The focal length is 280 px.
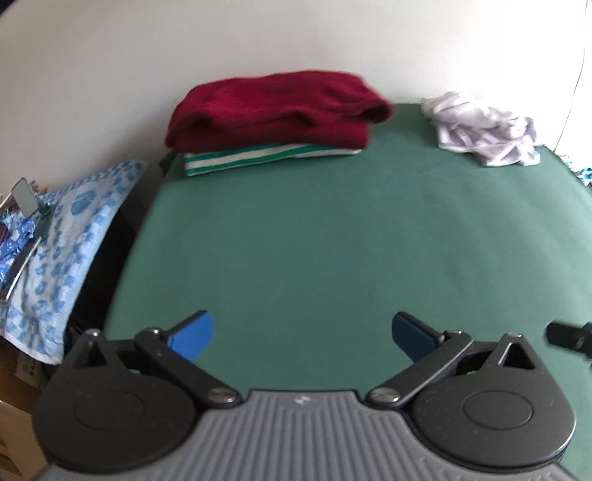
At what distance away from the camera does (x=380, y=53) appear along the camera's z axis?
0.451 m

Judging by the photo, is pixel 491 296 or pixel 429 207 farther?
pixel 429 207

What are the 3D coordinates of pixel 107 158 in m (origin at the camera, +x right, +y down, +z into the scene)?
(-0.471, -0.208, 0.561)

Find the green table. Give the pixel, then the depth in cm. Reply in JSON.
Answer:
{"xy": [333, 241], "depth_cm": 27.9}

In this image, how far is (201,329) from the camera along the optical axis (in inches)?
4.63

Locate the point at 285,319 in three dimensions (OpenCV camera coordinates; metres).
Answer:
(-0.009, 0.066, 0.227)

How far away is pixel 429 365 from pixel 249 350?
0.168m

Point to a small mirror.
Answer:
(25, 196)

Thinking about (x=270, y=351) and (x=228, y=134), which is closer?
(x=270, y=351)

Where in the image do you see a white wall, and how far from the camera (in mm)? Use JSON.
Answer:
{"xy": [296, 36], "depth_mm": 426}

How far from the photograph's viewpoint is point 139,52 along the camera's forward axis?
1.322ft

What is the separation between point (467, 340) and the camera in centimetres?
8.1

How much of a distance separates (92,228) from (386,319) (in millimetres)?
456

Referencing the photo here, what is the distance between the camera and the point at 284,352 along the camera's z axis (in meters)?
0.207

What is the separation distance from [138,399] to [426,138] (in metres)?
0.489

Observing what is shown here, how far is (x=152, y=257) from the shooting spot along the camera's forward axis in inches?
11.58

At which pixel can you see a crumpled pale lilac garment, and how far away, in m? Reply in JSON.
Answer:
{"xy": [486, 129], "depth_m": 0.380}

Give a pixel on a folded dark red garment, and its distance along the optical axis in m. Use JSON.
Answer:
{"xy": [273, 110], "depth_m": 0.342}

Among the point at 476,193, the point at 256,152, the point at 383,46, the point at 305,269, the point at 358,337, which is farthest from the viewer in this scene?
the point at 383,46

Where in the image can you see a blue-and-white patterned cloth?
[60, 241]

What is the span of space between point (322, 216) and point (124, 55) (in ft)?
1.749

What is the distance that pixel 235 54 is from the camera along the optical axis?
0.444 meters

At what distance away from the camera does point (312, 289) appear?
0.244 m
